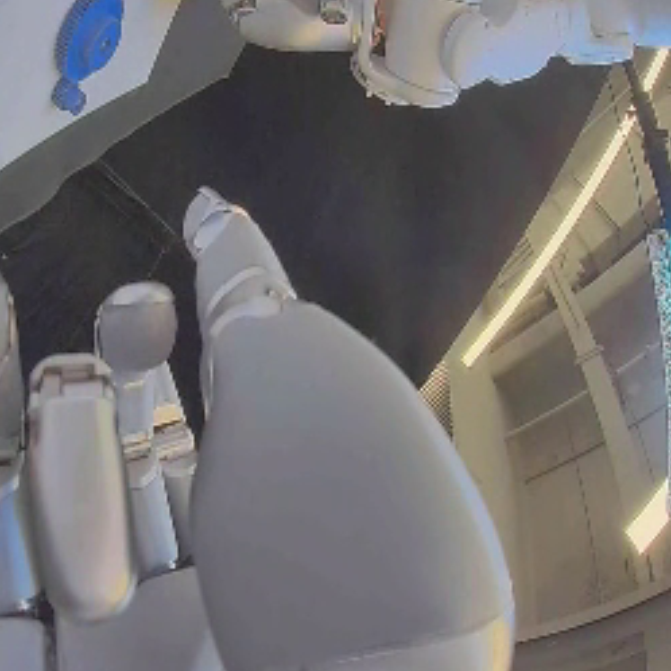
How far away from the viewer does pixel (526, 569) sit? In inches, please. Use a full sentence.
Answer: Pixel (526, 569) appears at a camera distance of 87.9 in.
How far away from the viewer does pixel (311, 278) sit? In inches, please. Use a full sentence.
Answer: Pixel (311, 278) appears at a camera distance of 47.2 in.
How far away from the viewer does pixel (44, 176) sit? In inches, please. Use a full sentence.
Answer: Pixel (44, 176) appears at a camera distance of 9.5 in.
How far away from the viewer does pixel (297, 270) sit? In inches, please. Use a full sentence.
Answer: Pixel (297, 270) appears at a camera distance of 45.8 in.
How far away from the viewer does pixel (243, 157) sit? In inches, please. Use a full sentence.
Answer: Pixel (243, 157) appears at a camera distance of 39.2 in.
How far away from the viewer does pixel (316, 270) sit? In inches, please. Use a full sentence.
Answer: Pixel (316, 270) appears at a camera distance of 47.0 in.
